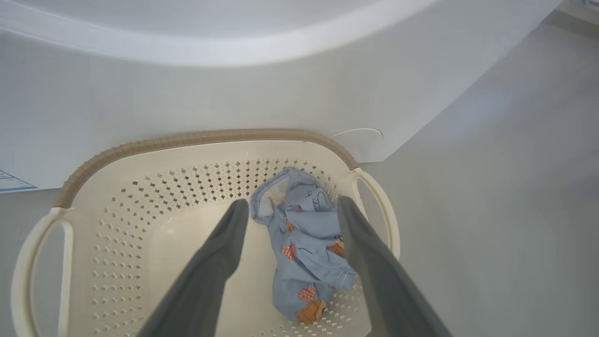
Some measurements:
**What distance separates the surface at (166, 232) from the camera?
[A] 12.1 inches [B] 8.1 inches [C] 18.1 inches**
A

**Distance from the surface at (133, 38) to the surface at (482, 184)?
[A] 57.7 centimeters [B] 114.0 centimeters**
A

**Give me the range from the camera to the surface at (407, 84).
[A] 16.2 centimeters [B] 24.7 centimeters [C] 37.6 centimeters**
B

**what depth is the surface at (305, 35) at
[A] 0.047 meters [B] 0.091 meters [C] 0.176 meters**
C

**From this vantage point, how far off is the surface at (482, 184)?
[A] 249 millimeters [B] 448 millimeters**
B

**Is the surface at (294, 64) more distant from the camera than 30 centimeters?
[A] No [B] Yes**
A

